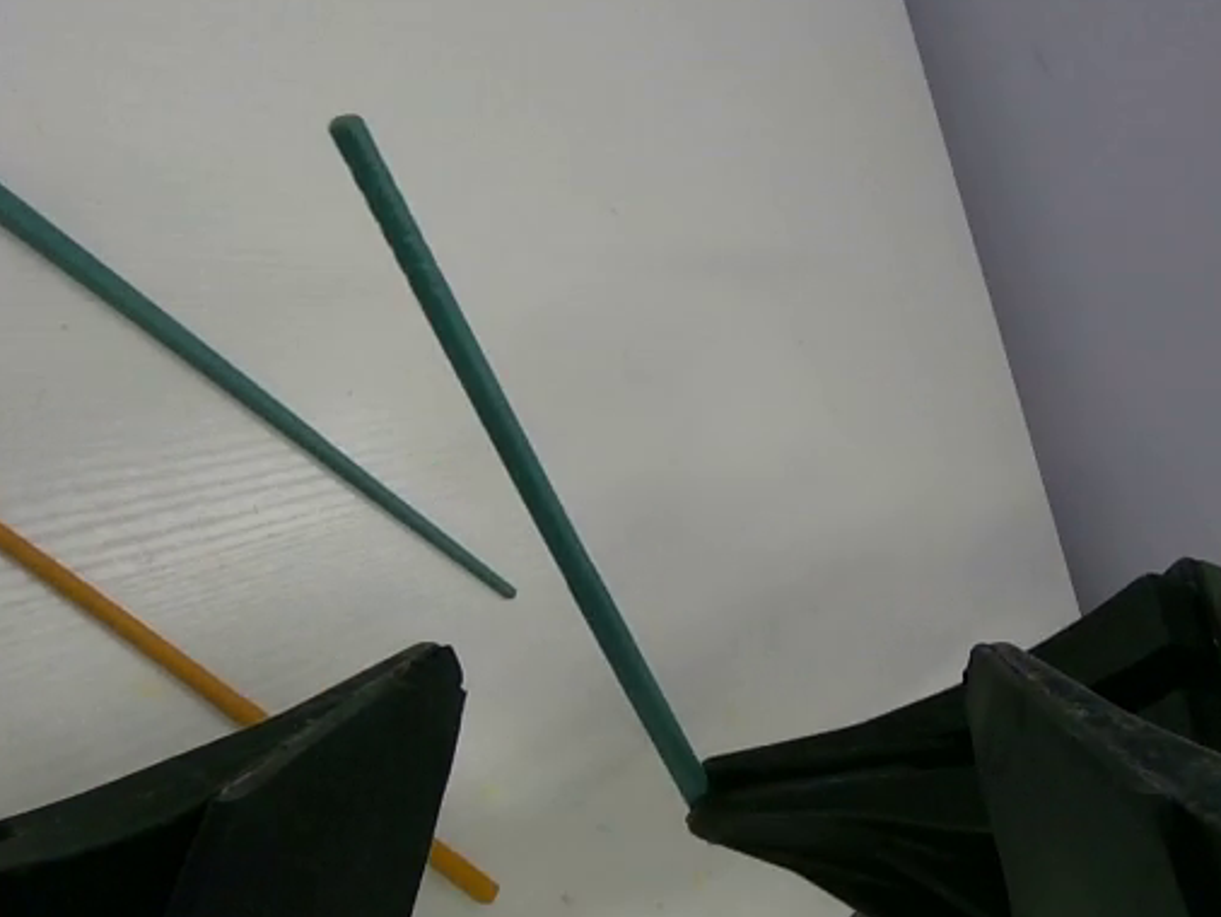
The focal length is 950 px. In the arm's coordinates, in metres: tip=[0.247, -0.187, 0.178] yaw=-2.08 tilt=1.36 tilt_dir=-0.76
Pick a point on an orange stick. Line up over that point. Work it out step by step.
Orange stick: pixel (235, 705)
Spot straight below the gripper: (246, 764)
Error right in the image ≈ -0.006 m
Error up in the image ≈ 0.014 m
Image right, in the arm's axes = (cos(yaw), sin(yaw)) = (cos(-2.08), sin(-2.08)) = (-0.487, -0.873)
Image up, in the arm's axes = (-sin(yaw), cos(yaw)) = (0.873, -0.487)
Move = error right · image right + error up · image up = -0.006 · (-0.487, -0.873) + 0.014 · (0.873, -0.487) = (0.015, -0.002) m
New position = tip + move = (0.247, -0.187) + (0.015, -0.002) = (0.262, -0.189) m
Distance to move = √(0.015² + (-0.002)²) = 0.015 m
Already lined up (within 0.02 m)? 0.015 < 0.02, so yes
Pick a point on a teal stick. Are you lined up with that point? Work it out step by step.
Teal stick: pixel (148, 314)
Spot straight below the gripper: (246, 764)
Error right in the image ≈ -0.049 m
Error up in the image ≈ 0.113 m
Image right, in the arm's axes = (cos(yaw), sin(yaw)) = (cos(-2.08), sin(-2.08)) = (-0.487, -0.873)
Image up, in the arm's axes = (-sin(yaw), cos(yaw)) = (0.873, -0.487)
Move = error right · image right + error up · image up = -0.049 · (-0.487, -0.873) + 0.113 · (0.873, -0.487) = (0.123, -0.012) m
New position = tip + move = (0.247, -0.187) + (0.123, -0.012) = (0.370, -0.199) m
Distance to move = √(0.123² + (-0.012)²) = 0.124 m
Lined up (within 0.02 m)? 0.124 ≥ 0.02, so no
